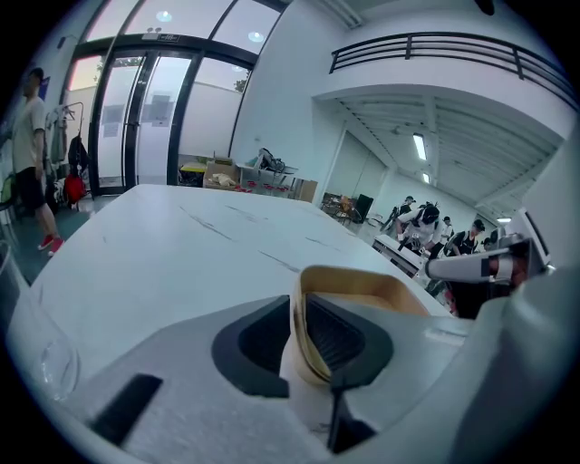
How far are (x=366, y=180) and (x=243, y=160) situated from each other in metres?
4.040

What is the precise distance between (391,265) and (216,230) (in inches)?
16.52

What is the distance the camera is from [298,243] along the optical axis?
283mm

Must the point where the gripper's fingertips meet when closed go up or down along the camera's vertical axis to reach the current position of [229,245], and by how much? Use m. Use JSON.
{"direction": "up", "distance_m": 0.030}

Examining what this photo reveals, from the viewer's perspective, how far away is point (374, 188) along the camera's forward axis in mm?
4709

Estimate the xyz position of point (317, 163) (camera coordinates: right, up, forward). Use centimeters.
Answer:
(57.0, 153.1, 289.7)

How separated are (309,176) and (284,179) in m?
0.978

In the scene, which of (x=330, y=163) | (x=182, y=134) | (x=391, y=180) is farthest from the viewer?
(x=391, y=180)

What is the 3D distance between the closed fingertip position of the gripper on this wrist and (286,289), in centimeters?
6.5

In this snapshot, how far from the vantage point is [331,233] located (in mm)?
385

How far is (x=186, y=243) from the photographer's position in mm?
179

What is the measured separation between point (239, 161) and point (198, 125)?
3.104 ft

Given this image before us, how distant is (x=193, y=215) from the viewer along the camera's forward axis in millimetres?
251

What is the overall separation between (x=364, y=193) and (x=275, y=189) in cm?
381.8

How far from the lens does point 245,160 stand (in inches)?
85.65

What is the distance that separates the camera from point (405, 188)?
4108 mm

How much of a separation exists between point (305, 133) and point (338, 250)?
2.896m

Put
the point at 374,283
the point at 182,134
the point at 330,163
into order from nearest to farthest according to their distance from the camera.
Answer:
the point at 374,283 → the point at 182,134 → the point at 330,163

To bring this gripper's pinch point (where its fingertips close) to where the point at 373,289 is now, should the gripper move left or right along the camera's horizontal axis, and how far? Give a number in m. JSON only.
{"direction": "right", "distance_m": 0.086}

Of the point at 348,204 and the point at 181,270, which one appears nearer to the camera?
the point at 181,270

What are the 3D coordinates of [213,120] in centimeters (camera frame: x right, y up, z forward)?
(-130.0, 182.7, 169.8)

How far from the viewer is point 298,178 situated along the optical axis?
252.5 centimetres

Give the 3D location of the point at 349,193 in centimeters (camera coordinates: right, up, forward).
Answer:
(182.2, 120.1, 412.3)

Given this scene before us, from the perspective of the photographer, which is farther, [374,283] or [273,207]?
[273,207]

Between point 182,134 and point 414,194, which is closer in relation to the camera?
point 182,134

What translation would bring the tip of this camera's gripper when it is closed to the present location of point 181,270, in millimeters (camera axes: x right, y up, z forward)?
(-144, 4, 28)

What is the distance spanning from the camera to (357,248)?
1.131 feet
